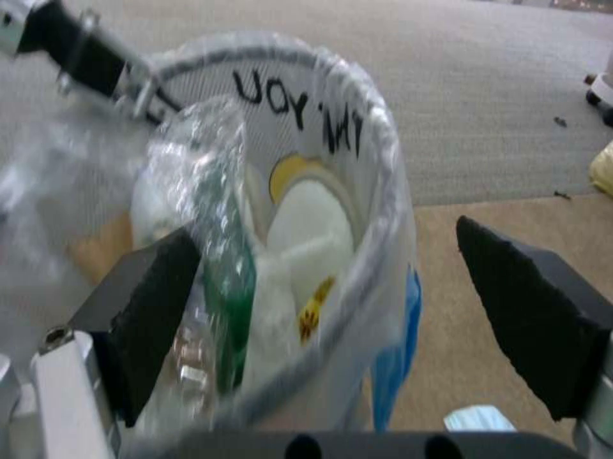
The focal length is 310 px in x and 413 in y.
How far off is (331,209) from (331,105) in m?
0.06

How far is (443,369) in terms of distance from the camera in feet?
1.71

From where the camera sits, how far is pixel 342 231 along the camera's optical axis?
21.9cm

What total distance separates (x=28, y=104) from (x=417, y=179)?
1119 millimetres

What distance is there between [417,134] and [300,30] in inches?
33.65

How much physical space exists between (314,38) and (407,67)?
46.7cm

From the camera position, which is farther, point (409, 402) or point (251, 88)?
point (409, 402)

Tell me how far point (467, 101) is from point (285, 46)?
128.5cm

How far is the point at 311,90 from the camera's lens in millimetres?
231

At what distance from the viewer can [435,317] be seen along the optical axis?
589 mm

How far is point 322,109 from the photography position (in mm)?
229

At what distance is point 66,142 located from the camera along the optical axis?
0.20 m

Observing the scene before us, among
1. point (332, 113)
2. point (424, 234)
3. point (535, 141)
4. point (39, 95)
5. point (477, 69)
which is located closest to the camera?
point (332, 113)

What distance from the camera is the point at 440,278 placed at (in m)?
0.65

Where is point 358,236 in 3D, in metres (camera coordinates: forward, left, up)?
(0.219, -0.036, -0.003)

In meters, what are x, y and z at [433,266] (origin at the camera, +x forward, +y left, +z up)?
(0.671, -0.271, -0.058)

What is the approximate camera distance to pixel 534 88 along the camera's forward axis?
1503 mm

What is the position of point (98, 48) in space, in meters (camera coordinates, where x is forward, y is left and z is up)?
(0.192, 0.131, 0.085)

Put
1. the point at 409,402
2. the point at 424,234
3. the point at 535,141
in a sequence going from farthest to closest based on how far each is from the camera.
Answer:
the point at 535,141
the point at 424,234
the point at 409,402

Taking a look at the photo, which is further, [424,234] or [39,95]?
[39,95]

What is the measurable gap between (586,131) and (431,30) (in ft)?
3.34

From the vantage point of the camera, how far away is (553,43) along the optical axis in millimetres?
2157

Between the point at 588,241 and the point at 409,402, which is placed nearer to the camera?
the point at 409,402
